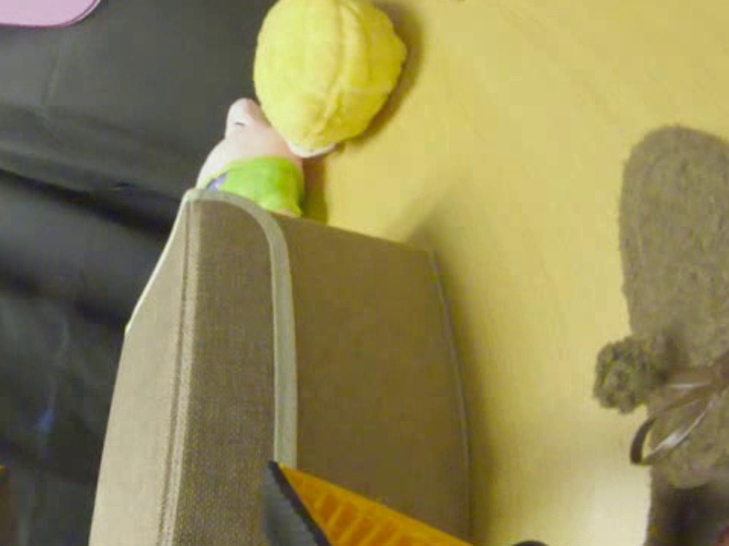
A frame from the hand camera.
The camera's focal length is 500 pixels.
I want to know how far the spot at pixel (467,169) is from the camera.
13.0 in.
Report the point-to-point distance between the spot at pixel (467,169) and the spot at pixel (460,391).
6.3 in.
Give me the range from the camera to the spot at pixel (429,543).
4.0 in.
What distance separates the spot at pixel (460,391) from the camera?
11.5 in.
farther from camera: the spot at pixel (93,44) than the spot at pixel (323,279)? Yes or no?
Yes.
